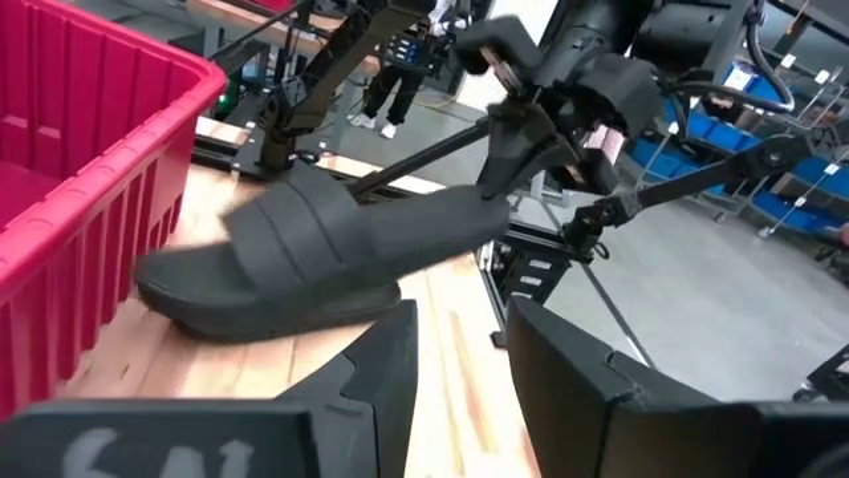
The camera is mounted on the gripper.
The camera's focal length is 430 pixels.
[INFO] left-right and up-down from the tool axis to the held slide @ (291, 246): left: 11.5 centimetres / down: 5.9 centimetres
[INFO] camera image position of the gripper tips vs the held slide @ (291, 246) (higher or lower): lower
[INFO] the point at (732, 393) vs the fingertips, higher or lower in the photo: lower
